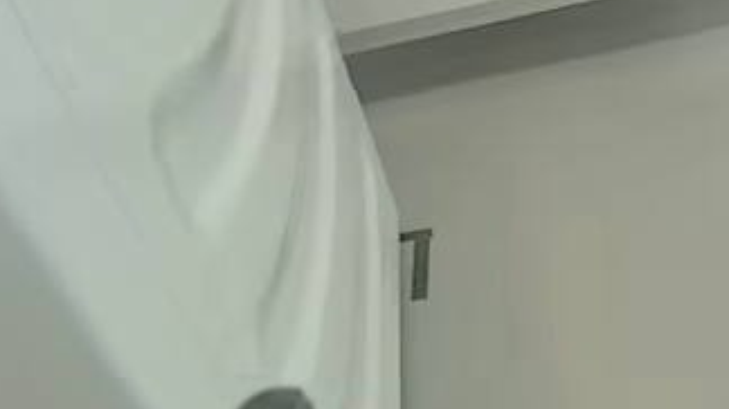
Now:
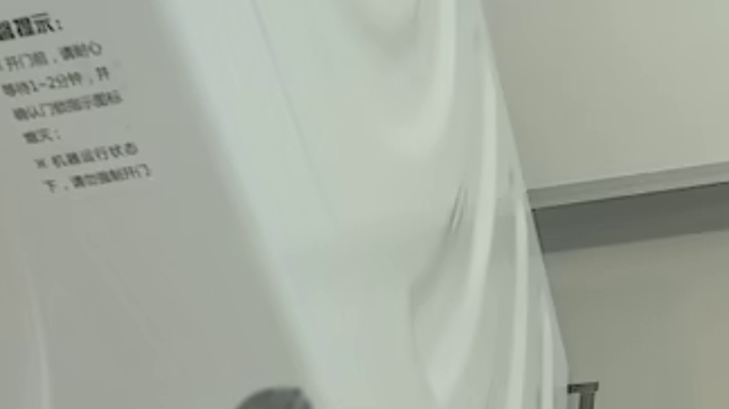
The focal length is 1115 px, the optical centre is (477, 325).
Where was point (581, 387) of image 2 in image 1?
[414, 235]
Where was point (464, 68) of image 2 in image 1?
out of view
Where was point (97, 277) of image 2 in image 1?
out of view
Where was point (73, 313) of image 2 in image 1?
out of view
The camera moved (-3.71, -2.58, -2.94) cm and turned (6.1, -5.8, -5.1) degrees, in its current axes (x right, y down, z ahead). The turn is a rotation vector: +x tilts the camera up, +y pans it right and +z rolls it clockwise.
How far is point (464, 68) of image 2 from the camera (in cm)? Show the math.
In image 1: out of view, so can't triangulate
Depth ≈ 55.3 cm
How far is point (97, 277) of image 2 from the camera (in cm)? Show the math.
In image 1: out of view, so can't triangulate
Depth ≈ 27.6 cm
